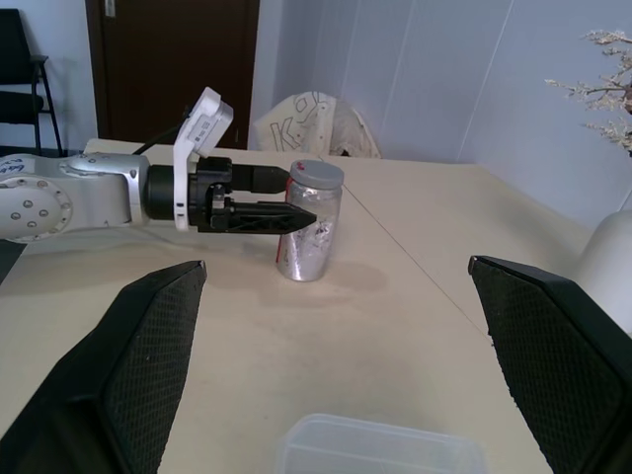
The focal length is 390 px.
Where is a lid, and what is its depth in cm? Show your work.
Position in the image: (314, 173)
Edges: (290, 169), (343, 179)
Apparent size = sqrt((343 - 290)^2 + (179 - 169)^2) = 54 px
Actual size ≈ 4.7 cm
Depth = focal length * actual size / apparent size = 390 * 4.7 / 54 = 33.9 cm
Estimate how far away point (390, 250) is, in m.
0.470
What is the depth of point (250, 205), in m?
0.317
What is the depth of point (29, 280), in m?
0.319
